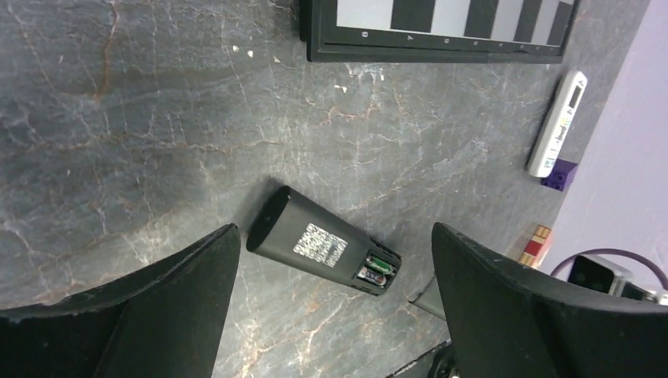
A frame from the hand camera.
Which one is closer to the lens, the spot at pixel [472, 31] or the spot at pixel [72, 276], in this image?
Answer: The spot at pixel [72, 276]
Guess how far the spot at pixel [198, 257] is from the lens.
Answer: Approx. 10.6 cm
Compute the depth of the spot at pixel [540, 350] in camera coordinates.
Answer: Approx. 6.9 cm
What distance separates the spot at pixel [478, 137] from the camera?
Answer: Approx. 32.4 cm
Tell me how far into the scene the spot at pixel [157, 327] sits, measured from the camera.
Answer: Approx. 8.1 cm
